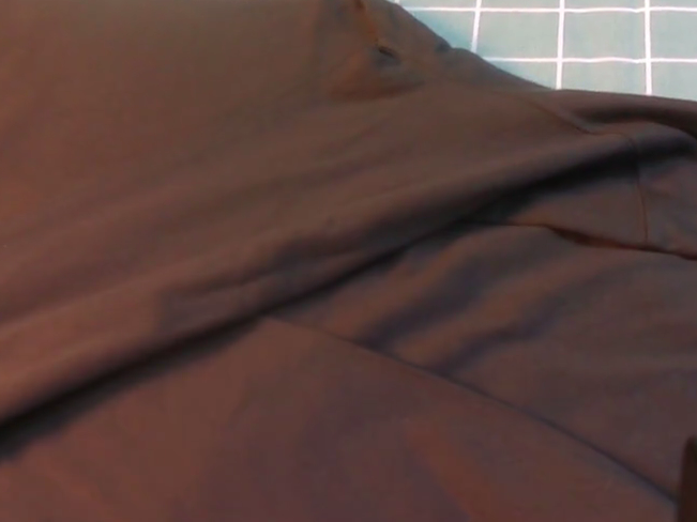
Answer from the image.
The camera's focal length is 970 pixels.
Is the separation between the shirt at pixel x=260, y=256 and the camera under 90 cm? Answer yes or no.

Yes

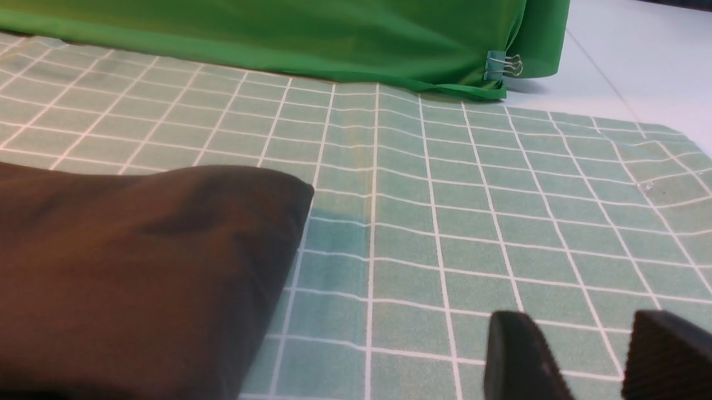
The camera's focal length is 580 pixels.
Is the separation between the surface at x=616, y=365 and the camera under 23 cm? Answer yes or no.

No

